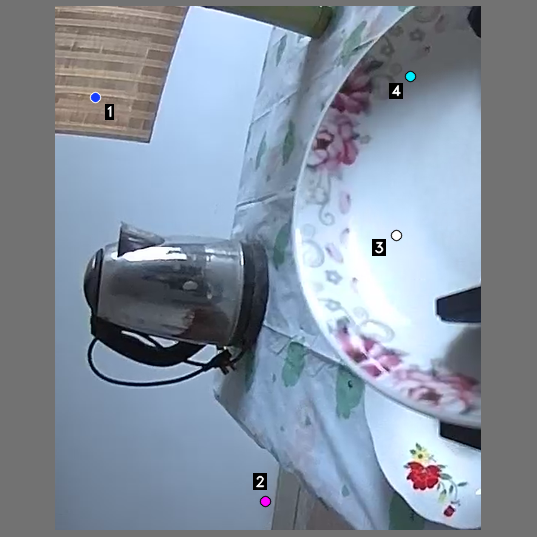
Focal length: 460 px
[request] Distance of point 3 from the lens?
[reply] around 15.9 cm
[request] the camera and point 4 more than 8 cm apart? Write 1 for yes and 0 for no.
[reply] 1
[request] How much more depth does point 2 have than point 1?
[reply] around 28.2 cm
